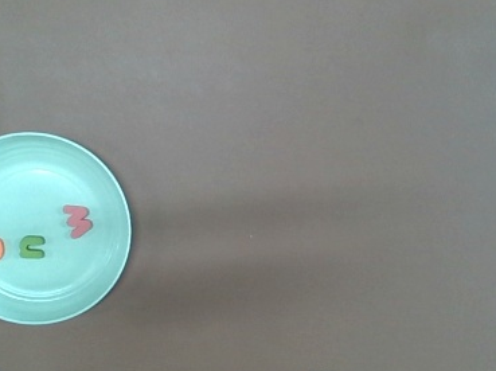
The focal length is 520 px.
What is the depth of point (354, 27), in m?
0.540
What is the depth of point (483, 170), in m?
0.565
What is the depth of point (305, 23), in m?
0.537
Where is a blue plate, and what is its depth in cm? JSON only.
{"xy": [30, 213], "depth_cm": 54.4}
